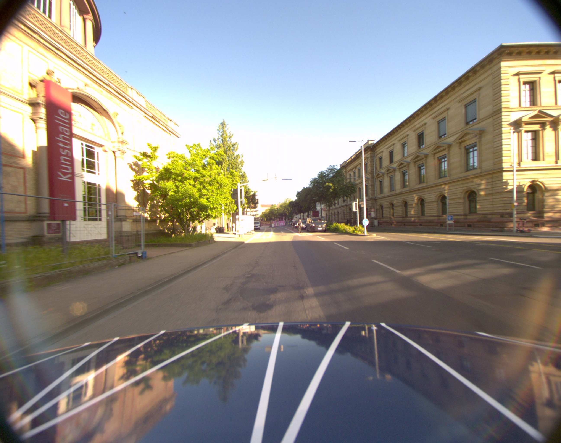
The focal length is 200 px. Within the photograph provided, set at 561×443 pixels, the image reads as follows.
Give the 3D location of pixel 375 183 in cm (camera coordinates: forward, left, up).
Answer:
(3997, -1907, 815)

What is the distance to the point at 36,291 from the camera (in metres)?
4.63

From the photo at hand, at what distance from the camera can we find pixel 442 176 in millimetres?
24965

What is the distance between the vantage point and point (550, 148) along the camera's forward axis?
17.7 metres

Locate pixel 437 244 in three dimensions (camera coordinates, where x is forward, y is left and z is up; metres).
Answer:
(11.73, -9.29, -1.23)

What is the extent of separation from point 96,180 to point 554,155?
35.6 m

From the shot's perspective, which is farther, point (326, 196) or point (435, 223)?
point (326, 196)

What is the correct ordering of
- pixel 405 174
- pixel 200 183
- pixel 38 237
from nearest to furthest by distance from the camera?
pixel 38 237
pixel 200 183
pixel 405 174

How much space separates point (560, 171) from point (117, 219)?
3523 centimetres

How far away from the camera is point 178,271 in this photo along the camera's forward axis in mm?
6882

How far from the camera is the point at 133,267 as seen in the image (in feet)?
24.5

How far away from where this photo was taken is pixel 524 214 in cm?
1769

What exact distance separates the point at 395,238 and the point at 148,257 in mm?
16356

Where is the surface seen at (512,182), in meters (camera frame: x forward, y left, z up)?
(17.80, -20.87, 3.76)

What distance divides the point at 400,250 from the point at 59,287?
12468mm

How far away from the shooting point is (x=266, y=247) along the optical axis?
43.1ft

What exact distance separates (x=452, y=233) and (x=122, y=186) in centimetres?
2767

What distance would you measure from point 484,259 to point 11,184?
17856 mm

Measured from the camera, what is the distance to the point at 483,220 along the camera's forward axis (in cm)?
1939

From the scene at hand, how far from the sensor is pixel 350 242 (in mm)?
13575

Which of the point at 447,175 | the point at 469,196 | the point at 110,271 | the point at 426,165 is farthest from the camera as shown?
the point at 426,165

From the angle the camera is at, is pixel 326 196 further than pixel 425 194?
Yes

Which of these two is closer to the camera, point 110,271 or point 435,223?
point 110,271
